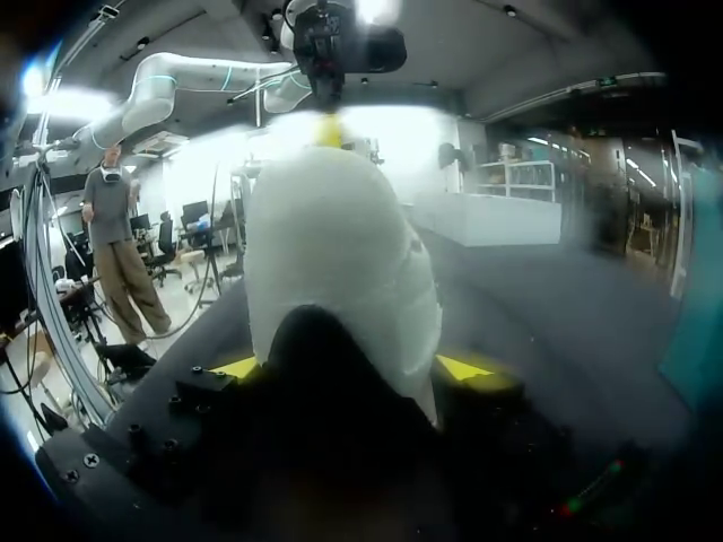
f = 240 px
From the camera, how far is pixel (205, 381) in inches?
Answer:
Around 2.5 inches.
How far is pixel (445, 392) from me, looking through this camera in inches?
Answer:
The depth is 3.0 inches.
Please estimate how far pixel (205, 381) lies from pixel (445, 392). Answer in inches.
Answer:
Straight line: 3.4 inches.
